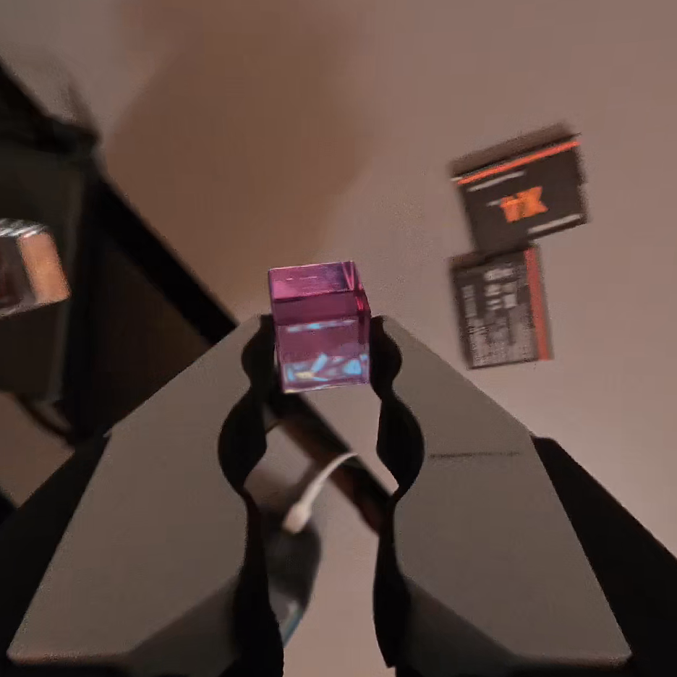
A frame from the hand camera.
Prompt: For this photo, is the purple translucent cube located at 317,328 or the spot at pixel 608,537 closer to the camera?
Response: the spot at pixel 608,537

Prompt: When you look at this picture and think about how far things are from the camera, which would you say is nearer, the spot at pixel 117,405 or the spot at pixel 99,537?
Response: the spot at pixel 99,537

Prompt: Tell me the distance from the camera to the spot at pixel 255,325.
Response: approx. 5.1 inches

